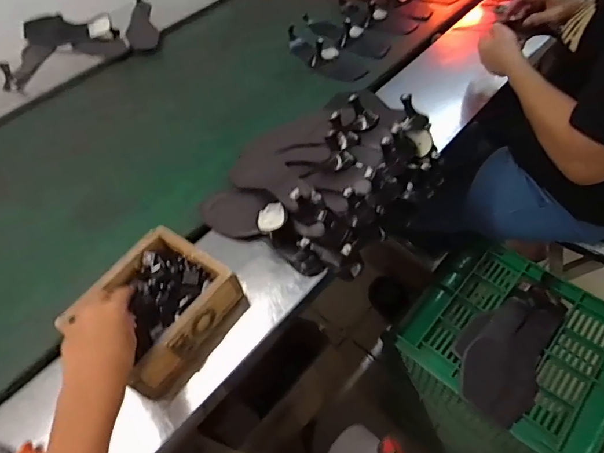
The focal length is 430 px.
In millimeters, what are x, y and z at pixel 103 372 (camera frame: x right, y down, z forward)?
(-190, 141, 426)

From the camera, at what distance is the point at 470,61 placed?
888 millimetres

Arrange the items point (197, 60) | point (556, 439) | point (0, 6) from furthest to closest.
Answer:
point (0, 6) > point (197, 60) > point (556, 439)

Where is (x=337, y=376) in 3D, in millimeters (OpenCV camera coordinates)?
(95, 391, 1107)

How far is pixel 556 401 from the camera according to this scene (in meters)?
0.689

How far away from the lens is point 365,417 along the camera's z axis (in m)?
1.203

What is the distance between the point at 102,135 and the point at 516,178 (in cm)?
79.8

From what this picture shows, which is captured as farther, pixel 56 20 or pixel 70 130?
pixel 56 20

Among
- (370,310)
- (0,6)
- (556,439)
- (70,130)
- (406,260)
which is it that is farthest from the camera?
(0,6)

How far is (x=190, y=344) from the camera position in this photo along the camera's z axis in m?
0.553

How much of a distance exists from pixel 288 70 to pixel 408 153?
450 millimetres

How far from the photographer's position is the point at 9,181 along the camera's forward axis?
2.670 feet

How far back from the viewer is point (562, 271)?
40.00 inches

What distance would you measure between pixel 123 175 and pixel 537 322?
30.87 inches

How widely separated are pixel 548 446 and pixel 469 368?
15.9cm

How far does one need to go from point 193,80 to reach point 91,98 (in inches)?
8.18

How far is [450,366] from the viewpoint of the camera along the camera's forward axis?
747 mm

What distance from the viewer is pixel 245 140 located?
0.797 metres

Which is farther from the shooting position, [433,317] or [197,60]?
[197,60]

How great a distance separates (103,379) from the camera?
422 millimetres

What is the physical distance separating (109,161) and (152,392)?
45.8 centimetres

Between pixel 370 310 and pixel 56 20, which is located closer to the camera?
pixel 56 20

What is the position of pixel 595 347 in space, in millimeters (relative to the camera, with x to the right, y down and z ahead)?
(516, 214, 717)
